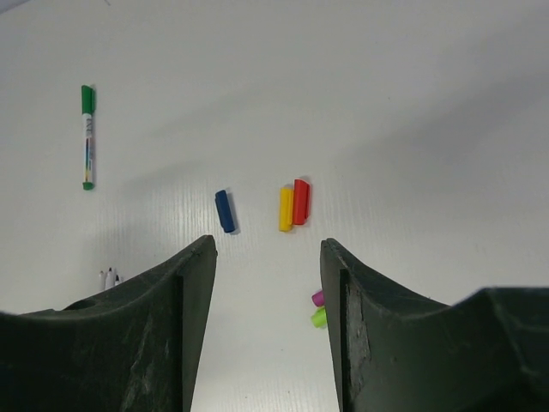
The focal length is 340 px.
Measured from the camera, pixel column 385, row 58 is 32 cm away.
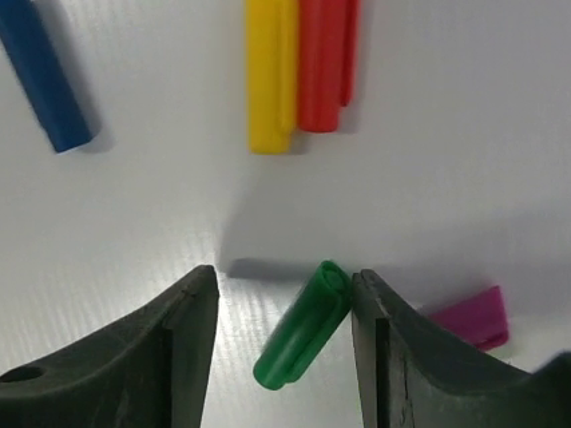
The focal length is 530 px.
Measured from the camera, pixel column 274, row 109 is 13 cm away.
